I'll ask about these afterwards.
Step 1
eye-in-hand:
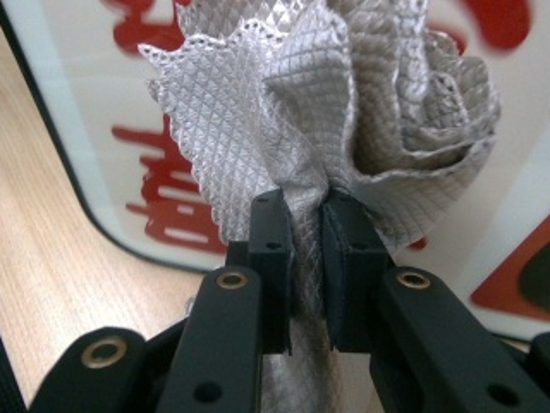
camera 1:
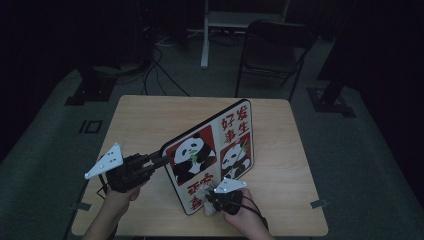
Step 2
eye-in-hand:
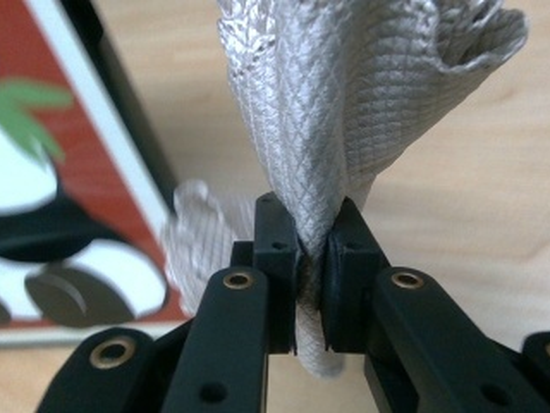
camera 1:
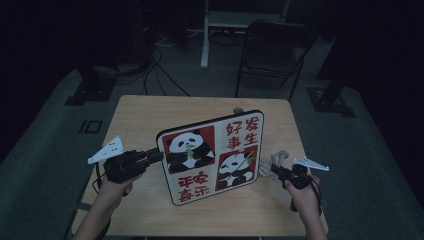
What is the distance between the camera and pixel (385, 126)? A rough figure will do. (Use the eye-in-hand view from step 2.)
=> Approx. 8 cm.
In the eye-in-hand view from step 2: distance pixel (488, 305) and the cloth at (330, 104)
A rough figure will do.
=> Approx. 13 cm.
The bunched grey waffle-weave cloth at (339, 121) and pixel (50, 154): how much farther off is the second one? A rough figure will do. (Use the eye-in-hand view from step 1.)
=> Approx. 11 cm.
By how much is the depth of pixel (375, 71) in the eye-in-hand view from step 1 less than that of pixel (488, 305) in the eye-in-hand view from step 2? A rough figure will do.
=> 8 cm.
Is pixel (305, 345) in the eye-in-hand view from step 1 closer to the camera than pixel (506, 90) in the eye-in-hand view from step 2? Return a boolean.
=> True
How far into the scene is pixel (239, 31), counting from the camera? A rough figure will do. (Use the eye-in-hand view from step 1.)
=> Approx. 9 cm.
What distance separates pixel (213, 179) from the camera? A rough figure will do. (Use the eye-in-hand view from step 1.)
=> Approx. 10 cm.
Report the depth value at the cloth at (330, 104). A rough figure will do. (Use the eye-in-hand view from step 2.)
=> Approx. 7 cm.
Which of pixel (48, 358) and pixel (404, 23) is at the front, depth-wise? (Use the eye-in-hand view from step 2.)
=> Pixel (404, 23).
